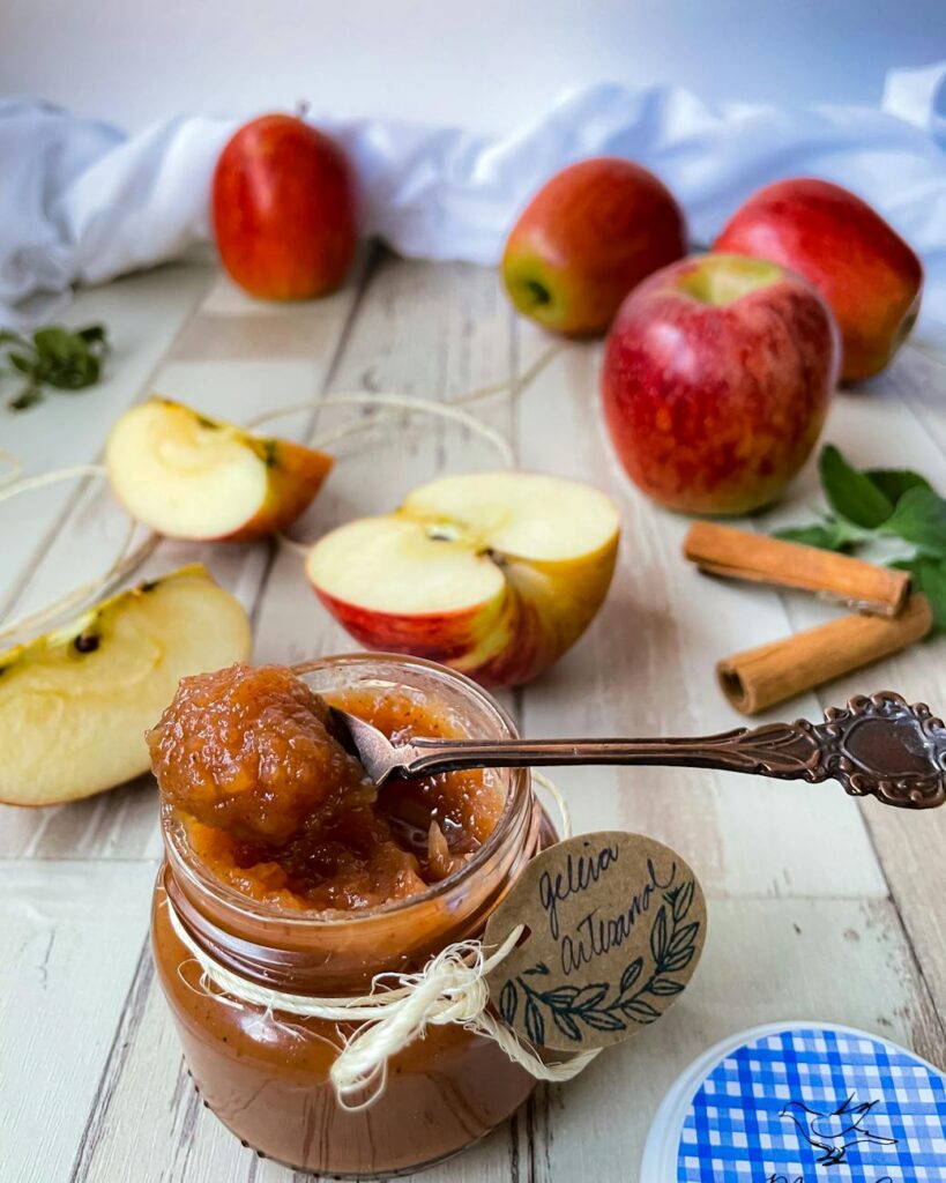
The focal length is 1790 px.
How long is the halved apple at column 475, row 573 physically? 69 mm.
Width of the jar rim greater than 23 mm? (Y/N) Y.
What's farther from the viewpoint: the halved apple at column 475, row 573 or the kraft paper tag? The halved apple.
Quick check: the whole apple at column 717, row 382 wider than 100 mm? (Y/N) N.
How wide must the gripper open to fit around the kraft paper tag? 40 mm.
